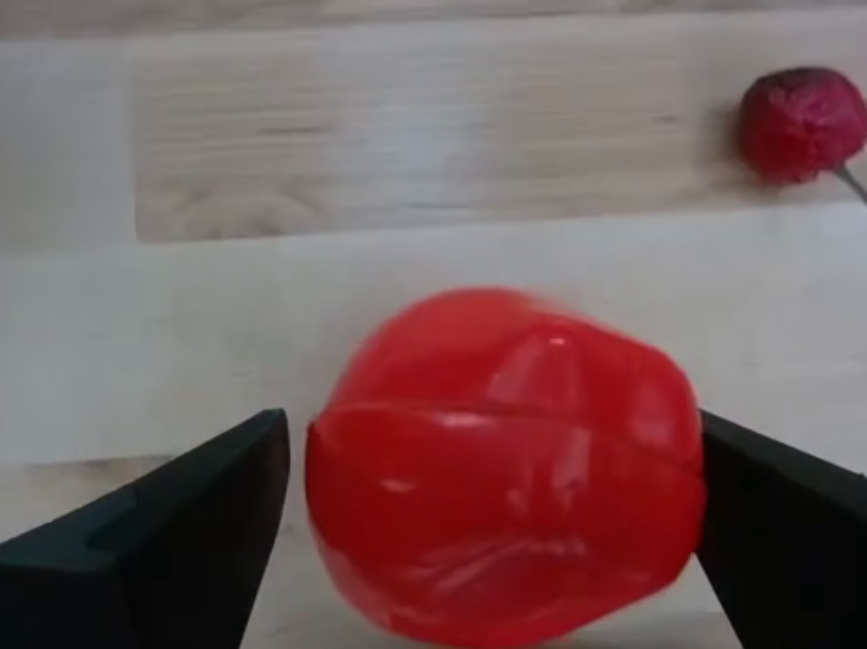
What is the fingertip distance to the glossy red toy fruit at (506, 443)? A rough figure will do.
I'd put it at 33 mm.

